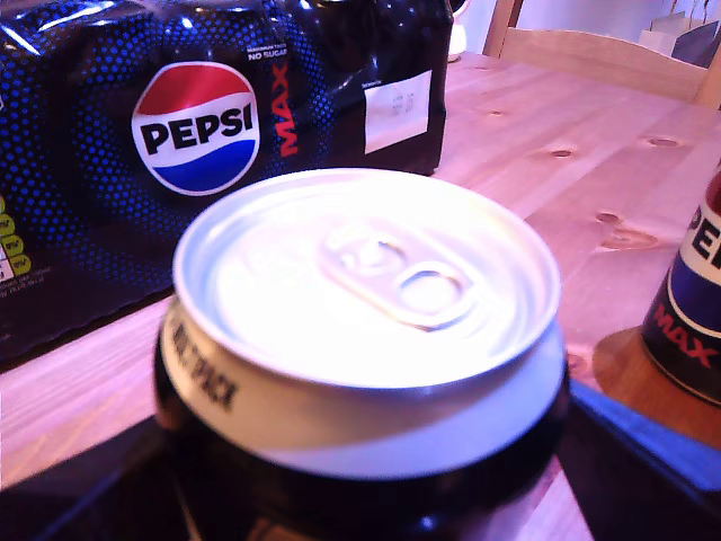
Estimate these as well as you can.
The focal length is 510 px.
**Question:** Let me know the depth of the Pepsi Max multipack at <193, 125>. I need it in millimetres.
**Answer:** The Pepsi Max multipack at <193, 125> has a depth from the camera of 215 millimetres.

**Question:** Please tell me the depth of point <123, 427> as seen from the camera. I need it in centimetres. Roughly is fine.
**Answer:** From the lens, point <123, 427> is about 18 centimetres away.

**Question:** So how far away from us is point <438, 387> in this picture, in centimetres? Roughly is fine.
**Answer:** Point <438, 387> has a depth from the camera of 8 centimetres.

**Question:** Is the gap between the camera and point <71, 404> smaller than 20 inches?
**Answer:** yes

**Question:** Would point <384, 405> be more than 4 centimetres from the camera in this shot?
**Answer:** yes

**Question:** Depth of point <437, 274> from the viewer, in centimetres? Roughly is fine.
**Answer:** Seen from the camera, point <437, 274> lies at a depth of 10 centimetres.

